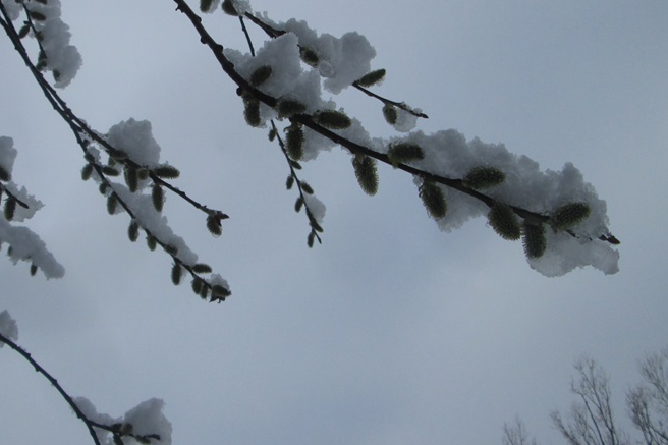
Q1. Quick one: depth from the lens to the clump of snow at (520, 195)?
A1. 345 millimetres

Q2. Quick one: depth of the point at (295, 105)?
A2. 374 millimetres

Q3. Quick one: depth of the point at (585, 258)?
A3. 345 millimetres

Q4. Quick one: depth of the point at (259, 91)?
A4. 396 millimetres

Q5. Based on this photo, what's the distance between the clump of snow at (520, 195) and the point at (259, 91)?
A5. 156 millimetres

